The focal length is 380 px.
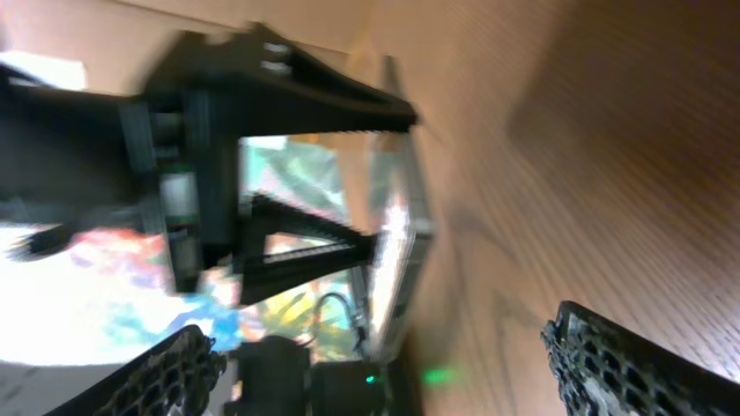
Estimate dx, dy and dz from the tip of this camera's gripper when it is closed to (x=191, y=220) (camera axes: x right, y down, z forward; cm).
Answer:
(-6.3, -3.0, 4.0)

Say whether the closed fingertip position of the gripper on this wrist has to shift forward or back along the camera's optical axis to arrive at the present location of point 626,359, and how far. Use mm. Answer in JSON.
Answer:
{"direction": "back", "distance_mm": 28}

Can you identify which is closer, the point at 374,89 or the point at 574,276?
the point at 374,89

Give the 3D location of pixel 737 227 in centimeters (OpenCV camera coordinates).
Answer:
(14.2, 0.8, 14.2)

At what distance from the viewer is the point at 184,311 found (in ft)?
3.776

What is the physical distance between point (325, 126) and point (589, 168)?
158 millimetres

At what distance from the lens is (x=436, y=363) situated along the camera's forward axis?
0.337 meters

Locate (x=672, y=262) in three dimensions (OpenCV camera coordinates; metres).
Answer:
(0.133, 0.025, 0.162)

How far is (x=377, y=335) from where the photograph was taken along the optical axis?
15.4 cm

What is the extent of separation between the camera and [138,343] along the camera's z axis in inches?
45.31

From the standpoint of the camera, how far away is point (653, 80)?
0.583 feet

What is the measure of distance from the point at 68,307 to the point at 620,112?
134.4cm

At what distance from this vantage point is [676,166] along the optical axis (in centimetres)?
16.4

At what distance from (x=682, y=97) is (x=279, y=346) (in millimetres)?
359

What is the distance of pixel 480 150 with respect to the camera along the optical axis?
0.308 meters

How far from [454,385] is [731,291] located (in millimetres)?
211

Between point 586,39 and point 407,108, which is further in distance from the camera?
point 586,39

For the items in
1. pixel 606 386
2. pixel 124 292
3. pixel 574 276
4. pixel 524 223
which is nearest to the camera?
pixel 606 386

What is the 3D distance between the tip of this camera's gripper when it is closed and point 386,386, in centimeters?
31.7

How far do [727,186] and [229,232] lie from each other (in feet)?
0.637

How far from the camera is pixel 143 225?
14.1cm

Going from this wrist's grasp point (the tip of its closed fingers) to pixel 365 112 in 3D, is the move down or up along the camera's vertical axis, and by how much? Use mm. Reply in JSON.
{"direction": "up", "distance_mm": 69}

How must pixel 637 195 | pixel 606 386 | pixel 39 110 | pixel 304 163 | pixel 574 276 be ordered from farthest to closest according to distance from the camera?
pixel 304 163 > pixel 574 276 > pixel 637 195 > pixel 39 110 > pixel 606 386

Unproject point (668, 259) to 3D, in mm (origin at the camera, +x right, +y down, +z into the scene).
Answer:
(133, 24, 164)

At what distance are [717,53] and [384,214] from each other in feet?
0.504

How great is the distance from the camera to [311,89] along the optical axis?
0.128 metres

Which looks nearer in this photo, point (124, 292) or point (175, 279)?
point (175, 279)
